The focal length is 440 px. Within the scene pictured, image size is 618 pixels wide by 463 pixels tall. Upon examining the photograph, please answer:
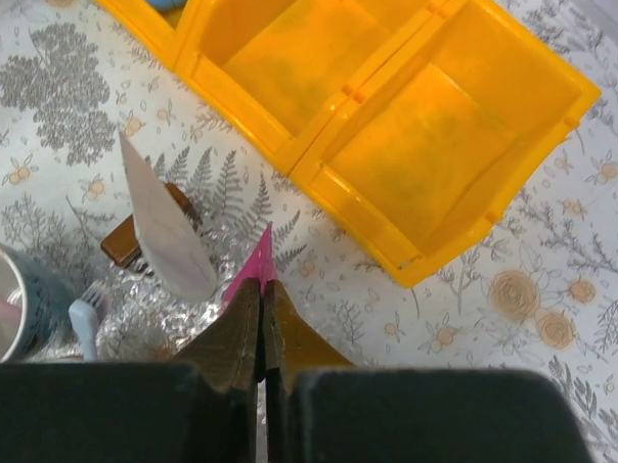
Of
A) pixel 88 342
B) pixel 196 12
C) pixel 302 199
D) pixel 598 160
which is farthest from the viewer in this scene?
pixel 598 160

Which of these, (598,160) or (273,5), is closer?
(273,5)

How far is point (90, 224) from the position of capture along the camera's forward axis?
0.332 meters

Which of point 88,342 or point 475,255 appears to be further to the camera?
point 475,255

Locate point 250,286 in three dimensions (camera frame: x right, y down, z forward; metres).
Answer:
(-0.018, 0.017, 0.131)

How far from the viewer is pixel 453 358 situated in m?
0.349

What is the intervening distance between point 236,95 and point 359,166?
4.50 inches

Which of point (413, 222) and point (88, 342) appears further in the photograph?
point (413, 222)

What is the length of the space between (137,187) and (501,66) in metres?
0.294

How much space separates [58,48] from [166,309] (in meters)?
0.242

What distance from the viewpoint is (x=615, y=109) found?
0.411 m

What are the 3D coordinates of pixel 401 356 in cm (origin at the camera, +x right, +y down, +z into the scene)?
(6.9, 9.5, 34.4)

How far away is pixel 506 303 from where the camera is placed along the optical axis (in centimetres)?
36.3

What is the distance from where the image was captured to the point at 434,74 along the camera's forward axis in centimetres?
39.1

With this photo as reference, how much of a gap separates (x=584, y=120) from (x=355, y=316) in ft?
0.871

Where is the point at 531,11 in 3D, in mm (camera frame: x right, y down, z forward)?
(201, -200, 422)

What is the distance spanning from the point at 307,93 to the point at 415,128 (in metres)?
0.095

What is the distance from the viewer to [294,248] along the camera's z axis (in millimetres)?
350

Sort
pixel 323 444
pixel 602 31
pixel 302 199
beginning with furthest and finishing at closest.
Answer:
pixel 602 31 > pixel 302 199 > pixel 323 444

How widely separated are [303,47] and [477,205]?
0.197 meters

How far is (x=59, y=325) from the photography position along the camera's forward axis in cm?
27.3

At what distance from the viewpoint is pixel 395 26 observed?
386 millimetres

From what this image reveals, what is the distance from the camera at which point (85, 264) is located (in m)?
0.326
